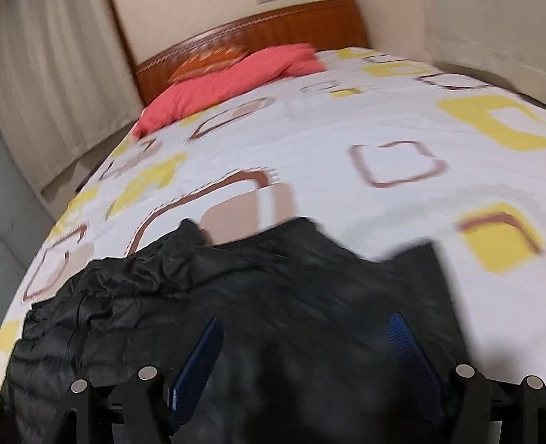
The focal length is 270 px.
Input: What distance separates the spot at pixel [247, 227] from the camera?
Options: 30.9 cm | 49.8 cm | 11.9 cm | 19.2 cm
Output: 30.9 cm
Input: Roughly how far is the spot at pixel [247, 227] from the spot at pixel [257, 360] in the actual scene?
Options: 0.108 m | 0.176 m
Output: 0.176 m
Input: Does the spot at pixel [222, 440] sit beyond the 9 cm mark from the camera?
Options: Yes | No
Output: Yes
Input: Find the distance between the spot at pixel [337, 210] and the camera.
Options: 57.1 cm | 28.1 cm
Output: 28.1 cm
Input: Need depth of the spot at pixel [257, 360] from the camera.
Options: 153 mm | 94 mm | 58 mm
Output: 153 mm
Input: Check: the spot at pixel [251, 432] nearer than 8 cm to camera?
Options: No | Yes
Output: No
